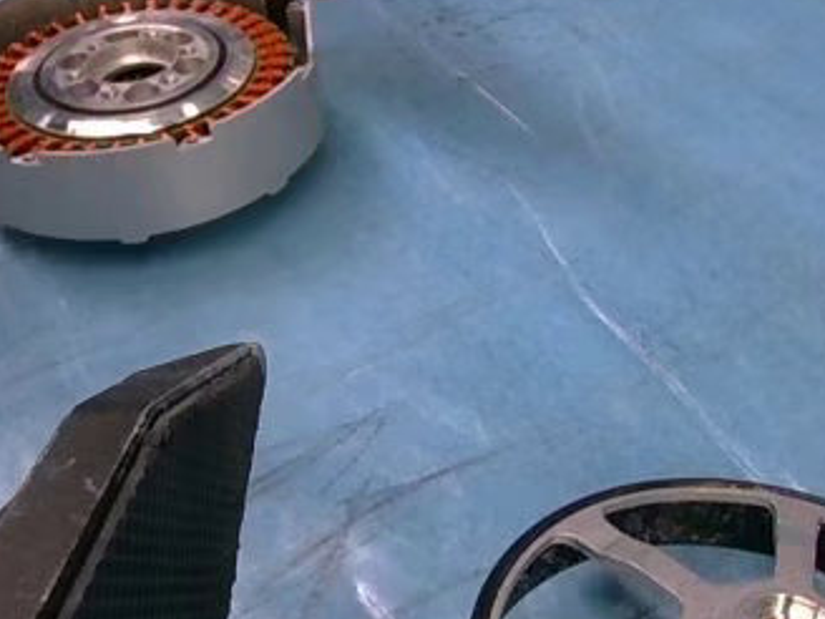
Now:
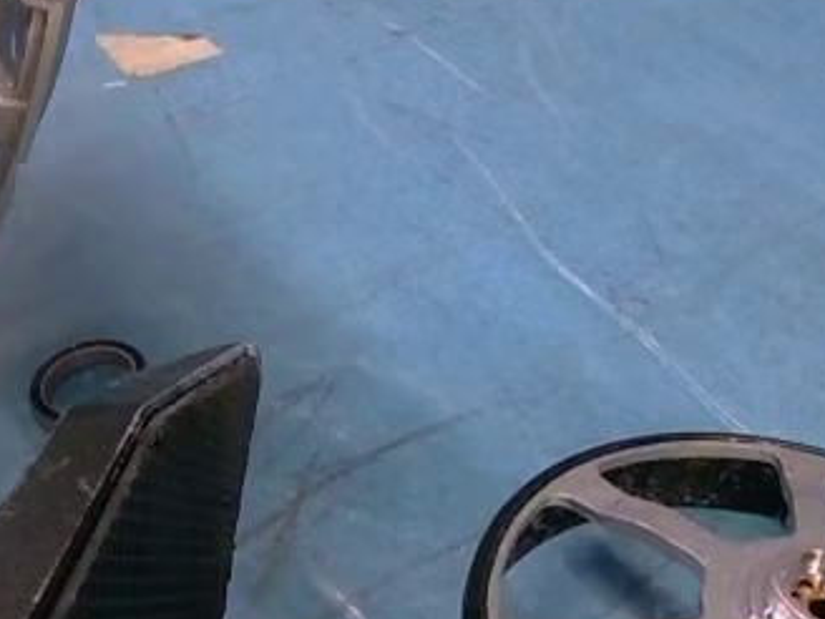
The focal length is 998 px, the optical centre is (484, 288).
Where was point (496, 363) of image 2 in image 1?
[531, 403]
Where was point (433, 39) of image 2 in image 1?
[495, 85]
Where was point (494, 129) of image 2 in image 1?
[545, 176]
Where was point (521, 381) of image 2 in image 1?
[553, 420]
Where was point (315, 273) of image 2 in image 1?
[374, 313]
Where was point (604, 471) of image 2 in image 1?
[609, 513]
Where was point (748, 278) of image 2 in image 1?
[773, 326]
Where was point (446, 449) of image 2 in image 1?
[480, 481]
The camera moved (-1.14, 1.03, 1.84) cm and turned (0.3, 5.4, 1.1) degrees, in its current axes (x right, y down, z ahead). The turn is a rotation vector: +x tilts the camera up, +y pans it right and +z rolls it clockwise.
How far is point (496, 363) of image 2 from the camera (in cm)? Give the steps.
Match in image 1: (531, 403)
Lens distortion: small
With the camera's turn undone = (531, 403) rotated by (-0.3, -5.4, -1.1) degrees = (439, 408)
Shift in x = 439 − 496 = -57 px
Pixels from centre = 439 − 484 = -45 px
Depth = (focal length × move right − pixels from centre × move ahead) / shift = (998 × (-1.14) − (-45) × 1.84) / (-57) = (-1137.72 − (-82.8)) / (-57) = -1054.92 / (-57) = 18.5 cm
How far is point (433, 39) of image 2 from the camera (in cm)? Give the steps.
Match in image 1: (495, 85)
Lens distortion: small
With the camera's turn undone = (495, 85) rotated by (-0.3, -5.4, -1.1) degrees = (397, 90)
Shift in y = 90 − 39 = 51 px
Pixels from centre = 90 − 288 = -198 px
Depth = (focal length × move down − pixels from centre × move ahead) / shift = (998 × 1.03 − (-198) × 1.84) / 51 = (1027.94 − (-364.32)) / 51 = 1392.26 / 51 = 27.3 cm
